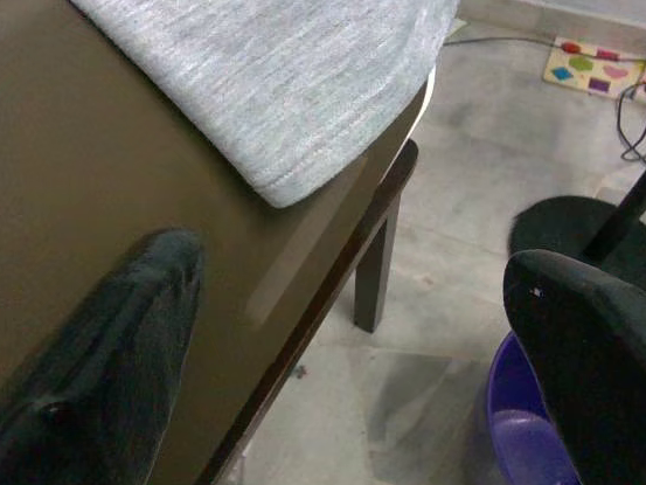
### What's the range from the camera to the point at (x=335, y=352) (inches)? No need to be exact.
The depth is 32 inches.

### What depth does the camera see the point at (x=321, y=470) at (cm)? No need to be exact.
Maybe 71 centimetres.

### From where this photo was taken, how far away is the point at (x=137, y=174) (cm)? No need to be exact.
Estimated at 16 centimetres.

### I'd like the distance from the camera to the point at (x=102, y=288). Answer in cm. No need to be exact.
7 centimetres, roughly.

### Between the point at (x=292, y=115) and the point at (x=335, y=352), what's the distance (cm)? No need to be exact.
Looks like 68 centimetres.

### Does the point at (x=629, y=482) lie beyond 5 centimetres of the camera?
yes

